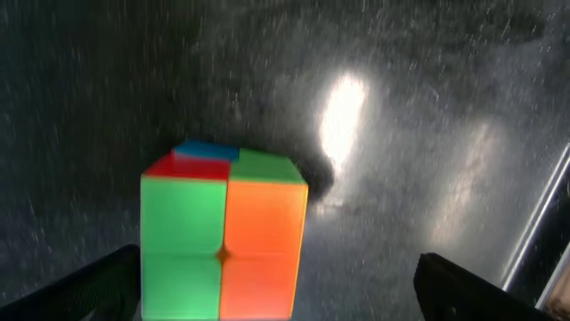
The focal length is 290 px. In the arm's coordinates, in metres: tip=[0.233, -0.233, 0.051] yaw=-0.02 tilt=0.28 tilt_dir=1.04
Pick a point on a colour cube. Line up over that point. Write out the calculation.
Colour cube: pixel (223, 236)
Going straight down, the gripper lands at: (284, 251)
Offset right in the image: about -0.020 m
Offset up in the image: about 0.008 m
Image right, in the arm's axes = (cos(yaw), sin(yaw)) = (cos(-0.02), sin(-0.02)) = (1.000, -0.020)
Image up, in the arm's axes = (-sin(yaw), cos(yaw)) = (0.020, 1.000)
Move = offset right * image right + offset up * image up = -0.020 * (1.000, -0.020) + 0.008 * (0.020, 1.000) = (-0.020, 0.008) m
Target = tip + move = (0.233, -0.233) + (-0.020, 0.008) = (0.213, -0.225) m
Distance to move = sqrt((-0.020)^2 + 0.008^2) = 0.022 m
Lined up already (within 0.02 m)? 0.022 >= 0.02, so no
